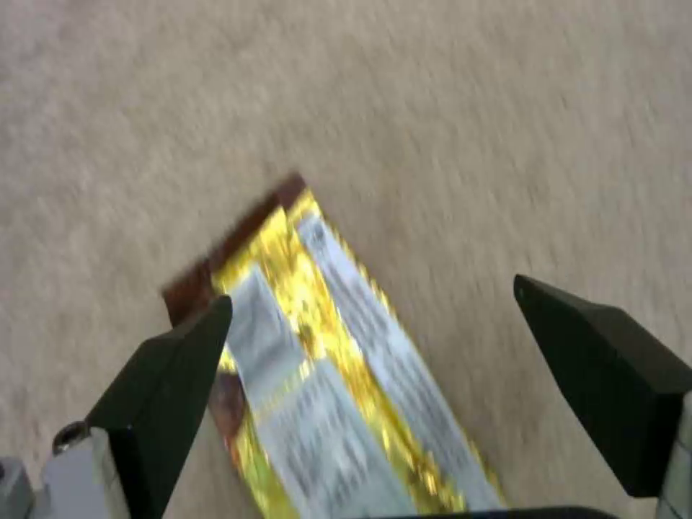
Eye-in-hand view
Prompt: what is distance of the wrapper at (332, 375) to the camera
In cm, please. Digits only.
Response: 12.8

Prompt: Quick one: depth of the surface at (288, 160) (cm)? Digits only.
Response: 16.7

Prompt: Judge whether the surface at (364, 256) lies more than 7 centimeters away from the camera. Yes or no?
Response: yes

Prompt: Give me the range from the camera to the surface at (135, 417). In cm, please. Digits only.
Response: 7.1

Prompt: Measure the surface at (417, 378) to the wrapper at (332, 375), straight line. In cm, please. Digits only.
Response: 3.1

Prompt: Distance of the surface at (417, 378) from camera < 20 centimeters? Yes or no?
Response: yes

